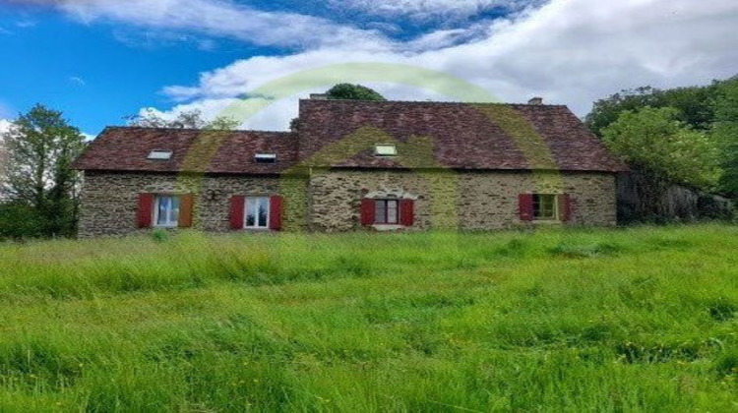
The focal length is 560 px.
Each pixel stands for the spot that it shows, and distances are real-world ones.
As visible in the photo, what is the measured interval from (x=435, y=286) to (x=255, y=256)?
10.2 ft

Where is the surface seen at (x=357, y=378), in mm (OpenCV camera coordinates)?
(-64, 977, 3186)

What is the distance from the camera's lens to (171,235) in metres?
17.5

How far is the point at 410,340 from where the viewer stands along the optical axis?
184 inches

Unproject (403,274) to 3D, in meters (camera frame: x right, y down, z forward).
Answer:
(0.57, 1.11, 9.10)

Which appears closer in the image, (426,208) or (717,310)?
(717,310)

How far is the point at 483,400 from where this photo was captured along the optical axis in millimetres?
2949

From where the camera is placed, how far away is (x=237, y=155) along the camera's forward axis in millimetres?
21406

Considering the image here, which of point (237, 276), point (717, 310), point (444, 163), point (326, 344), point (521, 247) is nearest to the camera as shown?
point (326, 344)

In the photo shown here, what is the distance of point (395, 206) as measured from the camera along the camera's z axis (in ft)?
67.5

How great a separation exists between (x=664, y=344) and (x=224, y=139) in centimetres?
2045

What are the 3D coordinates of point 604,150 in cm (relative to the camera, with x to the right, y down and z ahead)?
(919, -217, 2184)

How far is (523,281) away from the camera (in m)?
7.21

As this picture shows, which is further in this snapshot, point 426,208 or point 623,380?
point 426,208

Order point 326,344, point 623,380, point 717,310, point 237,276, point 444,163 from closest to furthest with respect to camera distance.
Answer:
point 623,380 < point 326,344 < point 717,310 < point 237,276 < point 444,163

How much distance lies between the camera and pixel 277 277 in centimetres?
892

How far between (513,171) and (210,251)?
13.9 m

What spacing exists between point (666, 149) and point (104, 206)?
2137 cm

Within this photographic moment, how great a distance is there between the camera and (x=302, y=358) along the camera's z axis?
4.09 meters

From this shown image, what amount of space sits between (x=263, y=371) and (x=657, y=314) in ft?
11.8

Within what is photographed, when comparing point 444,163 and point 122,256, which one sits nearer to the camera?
point 122,256

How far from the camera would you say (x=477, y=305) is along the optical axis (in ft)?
19.9

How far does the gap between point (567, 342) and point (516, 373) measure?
1238mm
